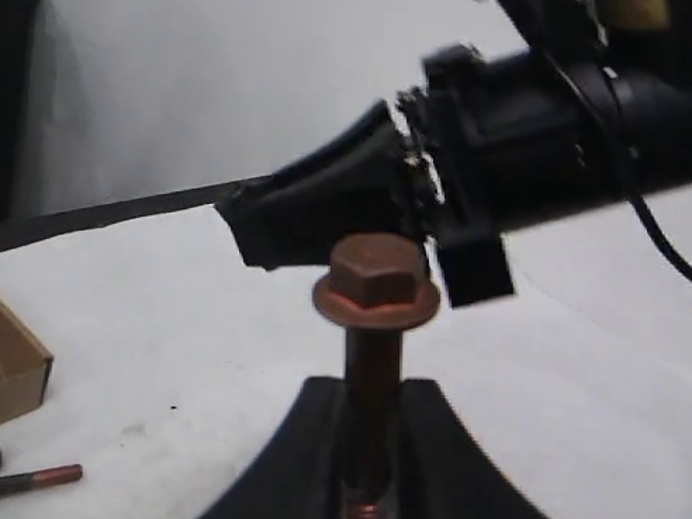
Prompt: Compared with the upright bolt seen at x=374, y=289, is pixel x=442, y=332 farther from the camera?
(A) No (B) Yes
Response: B

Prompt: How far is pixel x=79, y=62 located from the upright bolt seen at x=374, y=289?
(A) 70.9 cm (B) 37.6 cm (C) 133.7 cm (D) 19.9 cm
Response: C

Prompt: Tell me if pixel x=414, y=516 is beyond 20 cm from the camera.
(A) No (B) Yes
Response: A

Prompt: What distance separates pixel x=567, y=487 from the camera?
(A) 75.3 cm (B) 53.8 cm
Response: B

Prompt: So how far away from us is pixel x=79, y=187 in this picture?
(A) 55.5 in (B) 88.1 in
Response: A

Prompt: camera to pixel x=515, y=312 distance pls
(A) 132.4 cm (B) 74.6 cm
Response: B

